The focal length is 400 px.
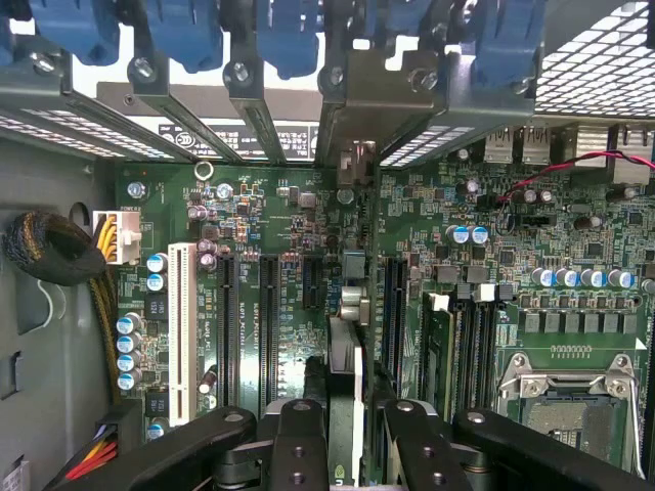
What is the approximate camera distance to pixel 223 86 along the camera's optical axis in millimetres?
87

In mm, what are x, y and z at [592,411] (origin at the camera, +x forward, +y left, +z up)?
(210, -140, -85)

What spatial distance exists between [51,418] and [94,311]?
4.8 centimetres

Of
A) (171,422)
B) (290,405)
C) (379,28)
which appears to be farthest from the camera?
(171,422)

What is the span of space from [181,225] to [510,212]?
0.162 m

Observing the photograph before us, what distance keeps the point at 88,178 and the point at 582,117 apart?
212 mm

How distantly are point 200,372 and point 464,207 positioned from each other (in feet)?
0.505

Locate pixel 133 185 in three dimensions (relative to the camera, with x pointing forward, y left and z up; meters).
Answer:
(0.190, 0.092, 0.031)

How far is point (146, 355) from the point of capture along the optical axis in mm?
197

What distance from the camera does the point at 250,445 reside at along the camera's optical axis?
0.308ft

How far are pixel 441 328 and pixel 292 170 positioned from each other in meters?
0.103

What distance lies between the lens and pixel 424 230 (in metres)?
0.200

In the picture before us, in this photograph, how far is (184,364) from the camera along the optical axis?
0.612ft

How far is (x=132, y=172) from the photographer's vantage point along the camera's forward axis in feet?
0.624

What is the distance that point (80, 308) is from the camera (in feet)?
0.585

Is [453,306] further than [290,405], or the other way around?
[453,306]

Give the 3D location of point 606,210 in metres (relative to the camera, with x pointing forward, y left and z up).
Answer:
(0.204, -0.143, 0.021)

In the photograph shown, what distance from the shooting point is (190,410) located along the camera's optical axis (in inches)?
7.47

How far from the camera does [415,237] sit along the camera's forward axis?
200 mm

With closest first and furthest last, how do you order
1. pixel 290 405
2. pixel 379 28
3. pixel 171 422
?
pixel 379 28, pixel 290 405, pixel 171 422

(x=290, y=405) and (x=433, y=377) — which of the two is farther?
(x=433, y=377)
